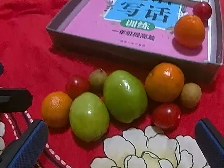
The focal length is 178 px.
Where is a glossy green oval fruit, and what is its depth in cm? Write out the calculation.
Position in the image: (89, 120)
Opposite edges: (76, 97), (100, 138)
Size in the image = √((100 - 76)² + (138 - 97)²) = 48 px
Physical size ≈ 4.7 cm
Depth = focal length · physical size / size in the image = 178 · 4.7 / 48 = 17.4 cm
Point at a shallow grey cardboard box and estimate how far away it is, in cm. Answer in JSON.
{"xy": [217, 28], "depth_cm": 22.0}
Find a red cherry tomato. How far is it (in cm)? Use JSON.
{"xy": [166, 115], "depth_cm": 16.5}
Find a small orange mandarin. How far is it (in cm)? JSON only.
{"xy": [56, 109], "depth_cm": 16.9}
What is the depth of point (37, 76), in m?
0.217
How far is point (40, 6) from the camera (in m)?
0.331
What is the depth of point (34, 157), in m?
0.083
